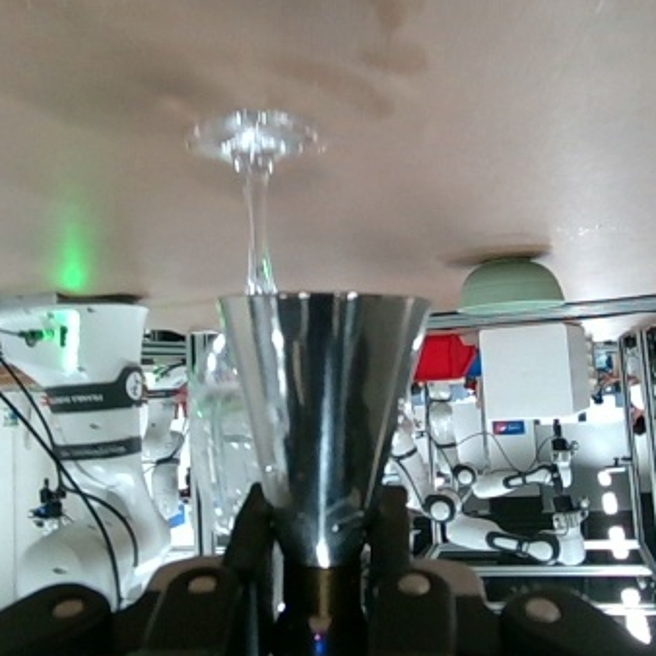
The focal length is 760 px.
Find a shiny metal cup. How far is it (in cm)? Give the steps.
Position in the image: (325, 360)
Endpoints: (324, 294), (324, 567)
Size in the image = 567 - 294 = 273 px
Physical size ~ 4.9 cm
Depth = focal length * physical size / size in the image = 760 * 4.9 / 273 = 13.6 cm
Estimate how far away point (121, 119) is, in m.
0.36
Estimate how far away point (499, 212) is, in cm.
63.6
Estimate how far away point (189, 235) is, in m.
0.64
